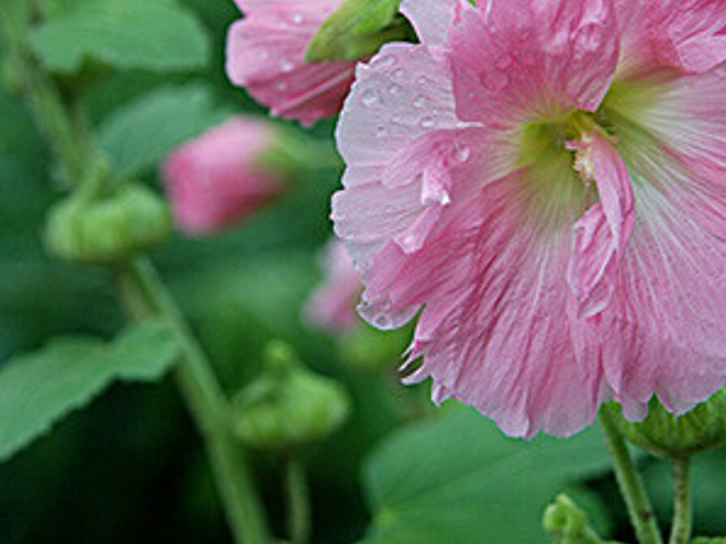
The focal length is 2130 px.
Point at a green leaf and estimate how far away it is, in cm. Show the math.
Pixel: (468, 491)
Edges: (371, 508), (607, 467)
Size in the image = sqrt((607 - 371)^2 + (508 - 467)^2) = 240 px
Actual size ≈ 5.4 cm
Distance from the camera = focal length * actual size / size in the image = 2130 * 5.4 / 240 = 47.9 cm
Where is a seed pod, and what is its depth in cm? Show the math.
Pixel: (105, 225)
Edges: (45, 235), (169, 215)
Size in the image = sqrt((169 - 45)^2 + (235 - 215)^2) = 126 px
Actual size ≈ 2.8 cm
Distance from the camera = focal length * actual size / size in the image = 2130 * 2.8 / 126 = 47.3 cm
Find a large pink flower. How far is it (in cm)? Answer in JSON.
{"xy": [607, 162], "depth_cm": 32.5}
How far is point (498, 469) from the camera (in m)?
0.486
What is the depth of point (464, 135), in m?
0.327
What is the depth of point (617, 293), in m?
0.322
